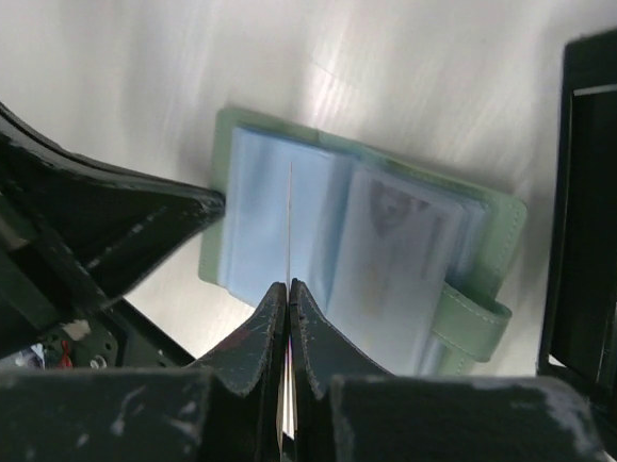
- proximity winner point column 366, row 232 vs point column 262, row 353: point column 262, row 353
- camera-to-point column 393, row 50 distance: 17.8 cm
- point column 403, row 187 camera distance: 18.0 cm
